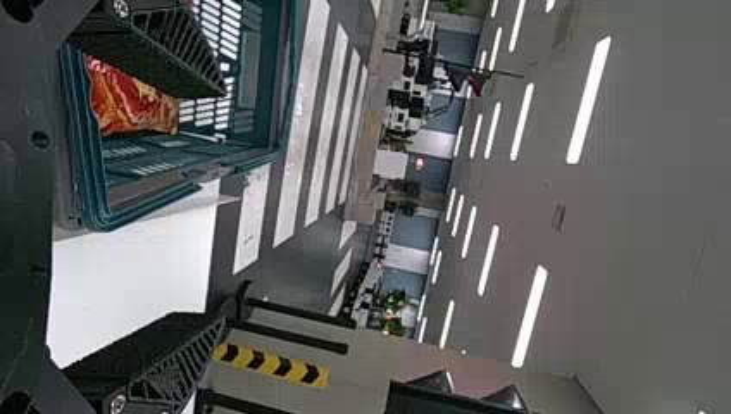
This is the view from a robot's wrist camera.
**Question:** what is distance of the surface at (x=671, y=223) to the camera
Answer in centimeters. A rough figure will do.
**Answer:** Roughly 230 cm

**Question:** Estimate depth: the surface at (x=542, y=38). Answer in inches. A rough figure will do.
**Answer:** Roughly 238 in

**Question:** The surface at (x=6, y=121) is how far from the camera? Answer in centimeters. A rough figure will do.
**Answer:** Roughly 13 cm

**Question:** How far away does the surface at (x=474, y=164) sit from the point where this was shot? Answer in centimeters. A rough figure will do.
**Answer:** Roughly 967 cm

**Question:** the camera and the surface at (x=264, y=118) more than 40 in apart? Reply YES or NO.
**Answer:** NO

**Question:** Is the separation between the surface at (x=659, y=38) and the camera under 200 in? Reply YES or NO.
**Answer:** YES

